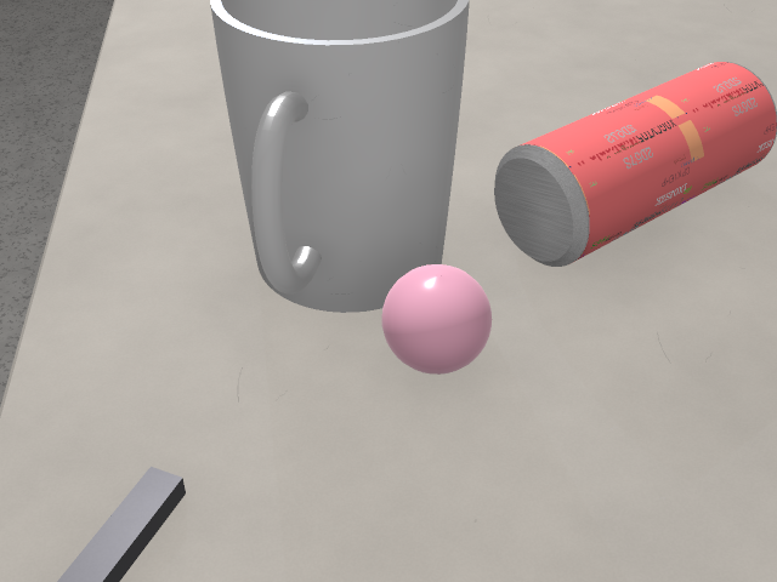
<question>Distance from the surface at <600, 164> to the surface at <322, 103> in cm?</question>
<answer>12</answer>
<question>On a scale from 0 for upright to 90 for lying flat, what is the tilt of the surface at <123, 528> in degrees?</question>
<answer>90</answer>
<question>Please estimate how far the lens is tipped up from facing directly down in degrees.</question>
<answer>52</answer>
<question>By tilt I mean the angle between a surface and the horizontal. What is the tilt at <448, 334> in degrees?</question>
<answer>65</answer>
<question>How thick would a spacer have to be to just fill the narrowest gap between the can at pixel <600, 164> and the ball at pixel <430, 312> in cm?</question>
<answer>5</answer>
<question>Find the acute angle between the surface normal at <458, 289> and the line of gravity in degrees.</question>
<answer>25</answer>
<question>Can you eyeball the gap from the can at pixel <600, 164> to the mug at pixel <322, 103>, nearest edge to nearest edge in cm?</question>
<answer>2</answer>
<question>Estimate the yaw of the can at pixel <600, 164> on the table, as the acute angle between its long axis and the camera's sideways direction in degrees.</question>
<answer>38</answer>
